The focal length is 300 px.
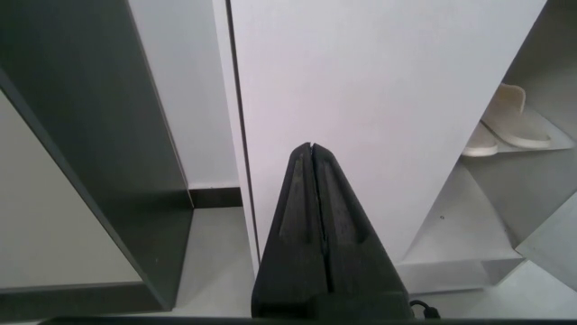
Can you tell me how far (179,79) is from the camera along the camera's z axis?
21.61 inches

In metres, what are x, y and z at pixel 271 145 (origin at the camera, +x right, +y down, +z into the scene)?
(-0.014, -0.021, 0.300)

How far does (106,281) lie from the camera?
0.495 m

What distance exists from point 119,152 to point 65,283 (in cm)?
26.2

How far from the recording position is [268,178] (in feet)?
1.096

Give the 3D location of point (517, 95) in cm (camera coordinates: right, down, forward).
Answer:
(37.8, -11.7, 47.8)

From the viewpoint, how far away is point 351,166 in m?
0.333

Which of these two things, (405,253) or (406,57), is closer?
(406,57)

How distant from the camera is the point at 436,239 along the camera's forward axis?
562mm

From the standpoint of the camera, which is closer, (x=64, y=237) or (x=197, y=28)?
(x=64, y=237)

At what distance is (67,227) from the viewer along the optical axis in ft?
1.242

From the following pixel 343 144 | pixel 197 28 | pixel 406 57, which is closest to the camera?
pixel 406 57

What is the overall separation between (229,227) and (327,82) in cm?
57.0

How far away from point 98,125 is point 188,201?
15.58 inches

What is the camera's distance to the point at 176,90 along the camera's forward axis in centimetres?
56.4

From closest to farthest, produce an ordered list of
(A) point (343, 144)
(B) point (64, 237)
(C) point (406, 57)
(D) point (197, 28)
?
(C) point (406, 57) → (A) point (343, 144) → (B) point (64, 237) → (D) point (197, 28)

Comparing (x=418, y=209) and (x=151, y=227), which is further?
(x=151, y=227)

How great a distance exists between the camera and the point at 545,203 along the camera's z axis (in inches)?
18.85

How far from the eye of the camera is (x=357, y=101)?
0.271m

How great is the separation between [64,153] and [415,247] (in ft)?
1.818

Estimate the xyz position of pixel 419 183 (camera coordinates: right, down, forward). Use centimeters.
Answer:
(16.5, 2.0, 36.5)

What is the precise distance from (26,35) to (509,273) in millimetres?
808

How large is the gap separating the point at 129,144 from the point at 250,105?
0.894ft
